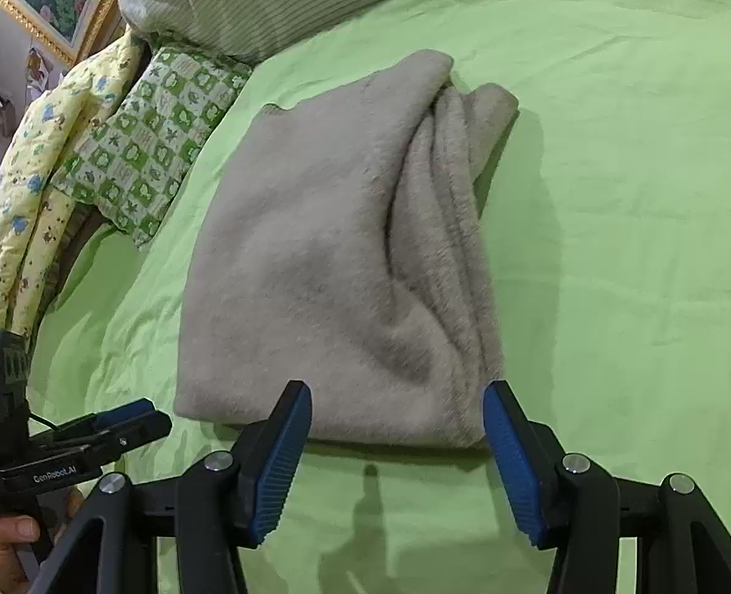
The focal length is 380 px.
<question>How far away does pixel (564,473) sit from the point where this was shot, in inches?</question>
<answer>2.7</answer>
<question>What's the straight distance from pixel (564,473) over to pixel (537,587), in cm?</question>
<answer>11.9</answer>
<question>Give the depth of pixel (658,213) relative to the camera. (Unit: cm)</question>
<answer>16.2</answer>
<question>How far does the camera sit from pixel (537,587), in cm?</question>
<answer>12.5</answer>
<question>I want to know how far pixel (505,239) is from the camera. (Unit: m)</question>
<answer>0.212</answer>
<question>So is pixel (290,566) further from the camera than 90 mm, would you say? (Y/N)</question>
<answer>Y.</answer>
